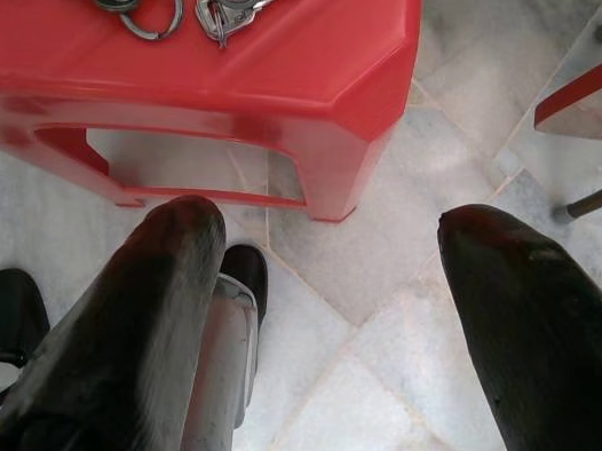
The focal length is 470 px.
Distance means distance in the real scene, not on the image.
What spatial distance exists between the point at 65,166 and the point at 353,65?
0.996ft

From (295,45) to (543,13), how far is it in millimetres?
616

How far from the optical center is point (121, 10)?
0.194m

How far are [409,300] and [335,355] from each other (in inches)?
5.00

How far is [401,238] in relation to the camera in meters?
0.642

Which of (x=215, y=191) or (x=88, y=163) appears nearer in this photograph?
(x=88, y=163)

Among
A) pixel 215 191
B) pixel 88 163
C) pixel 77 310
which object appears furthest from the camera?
pixel 215 191

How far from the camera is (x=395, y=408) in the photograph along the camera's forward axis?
2.086 ft

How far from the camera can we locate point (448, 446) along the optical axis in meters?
0.637

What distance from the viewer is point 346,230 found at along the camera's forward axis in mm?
641

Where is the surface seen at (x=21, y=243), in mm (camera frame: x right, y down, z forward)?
(-377, 24, 632)

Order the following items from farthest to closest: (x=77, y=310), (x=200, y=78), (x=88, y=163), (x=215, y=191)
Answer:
(x=215, y=191)
(x=88, y=163)
(x=200, y=78)
(x=77, y=310)

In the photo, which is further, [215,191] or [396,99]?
[215,191]

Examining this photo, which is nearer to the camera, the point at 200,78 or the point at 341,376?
the point at 200,78

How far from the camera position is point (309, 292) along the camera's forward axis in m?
0.637

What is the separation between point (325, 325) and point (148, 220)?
572 millimetres

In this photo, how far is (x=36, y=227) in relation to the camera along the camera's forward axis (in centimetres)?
63.2

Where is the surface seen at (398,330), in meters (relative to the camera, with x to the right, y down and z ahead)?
(0.136, 0.147, 0.639)

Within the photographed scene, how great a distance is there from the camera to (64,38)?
0.198 metres

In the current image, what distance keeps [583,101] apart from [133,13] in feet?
1.019

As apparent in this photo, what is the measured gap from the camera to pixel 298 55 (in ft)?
0.655

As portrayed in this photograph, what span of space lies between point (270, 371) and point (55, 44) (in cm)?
51.9

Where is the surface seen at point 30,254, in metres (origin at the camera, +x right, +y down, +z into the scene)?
(-0.365, 0.040, 0.632)
